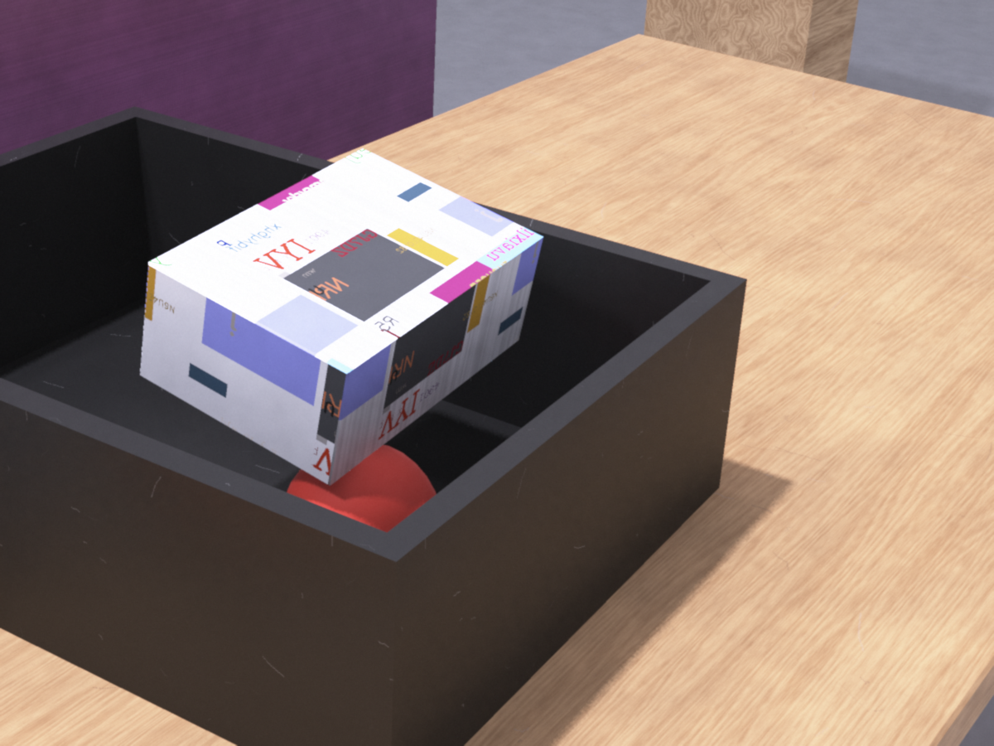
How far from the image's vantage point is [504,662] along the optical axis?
2.235 feet

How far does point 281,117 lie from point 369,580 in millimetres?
1068

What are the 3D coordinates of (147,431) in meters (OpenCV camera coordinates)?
(-0.186, 0.031, 0.874)

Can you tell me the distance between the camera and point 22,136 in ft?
4.356

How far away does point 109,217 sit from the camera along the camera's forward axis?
0.970 metres

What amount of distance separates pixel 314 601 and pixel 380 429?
0.434ft

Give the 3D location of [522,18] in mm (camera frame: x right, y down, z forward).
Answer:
(60, -839, 3879)

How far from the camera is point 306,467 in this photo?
0.704 meters

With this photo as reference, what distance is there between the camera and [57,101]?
53.04 inches

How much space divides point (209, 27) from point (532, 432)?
3.010 feet

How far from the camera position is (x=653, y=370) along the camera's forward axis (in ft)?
2.395

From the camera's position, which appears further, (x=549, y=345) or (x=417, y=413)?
(x=549, y=345)

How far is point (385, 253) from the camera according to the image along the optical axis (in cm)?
74.5

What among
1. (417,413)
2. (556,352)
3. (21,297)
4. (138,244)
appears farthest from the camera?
(138,244)

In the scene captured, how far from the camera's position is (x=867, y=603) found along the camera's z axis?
0.773m

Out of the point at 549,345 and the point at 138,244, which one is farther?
the point at 138,244

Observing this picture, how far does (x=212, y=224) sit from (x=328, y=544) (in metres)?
0.418

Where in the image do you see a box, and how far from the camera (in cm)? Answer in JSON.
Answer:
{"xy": [336, 310], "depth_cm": 70.1}
